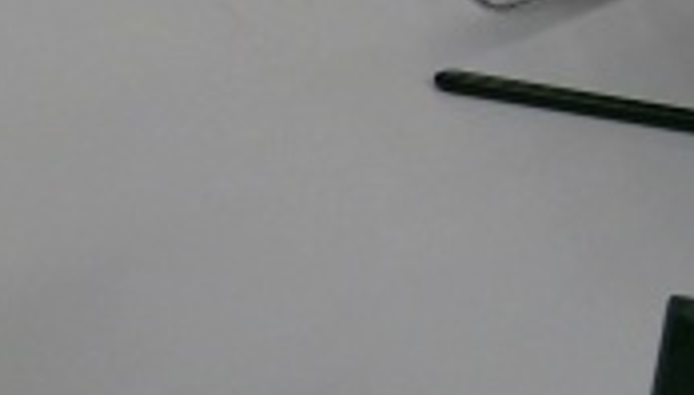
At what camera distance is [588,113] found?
339mm

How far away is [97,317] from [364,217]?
9.2 cm

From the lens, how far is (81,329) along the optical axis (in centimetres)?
22.9

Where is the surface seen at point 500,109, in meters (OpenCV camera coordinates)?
(0.053, -0.031, 0.333)

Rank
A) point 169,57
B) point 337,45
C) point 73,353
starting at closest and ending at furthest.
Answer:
1. point 73,353
2. point 169,57
3. point 337,45

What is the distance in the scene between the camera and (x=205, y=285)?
0.815 ft

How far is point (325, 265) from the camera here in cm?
26.3

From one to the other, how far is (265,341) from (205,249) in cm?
3.8

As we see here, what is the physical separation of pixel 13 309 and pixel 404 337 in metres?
0.11

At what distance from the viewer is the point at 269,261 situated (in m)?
0.26

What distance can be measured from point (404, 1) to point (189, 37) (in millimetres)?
94

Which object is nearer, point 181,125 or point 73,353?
point 73,353

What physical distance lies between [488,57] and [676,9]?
9.9 cm

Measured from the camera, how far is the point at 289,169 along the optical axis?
11.45 inches

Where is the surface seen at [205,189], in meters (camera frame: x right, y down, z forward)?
(-0.046, -0.003, 0.278)

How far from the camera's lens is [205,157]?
288 mm

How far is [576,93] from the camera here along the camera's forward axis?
0.34 meters

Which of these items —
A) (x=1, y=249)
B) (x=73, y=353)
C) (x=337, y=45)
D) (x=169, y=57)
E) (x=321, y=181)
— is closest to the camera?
(x=73, y=353)

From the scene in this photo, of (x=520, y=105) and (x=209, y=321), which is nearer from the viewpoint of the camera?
(x=209, y=321)

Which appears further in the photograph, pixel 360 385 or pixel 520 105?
pixel 520 105

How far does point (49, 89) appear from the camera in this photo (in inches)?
11.85

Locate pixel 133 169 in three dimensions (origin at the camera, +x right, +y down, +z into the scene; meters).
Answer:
(-0.070, -0.009, 0.278)

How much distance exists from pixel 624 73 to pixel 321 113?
124mm
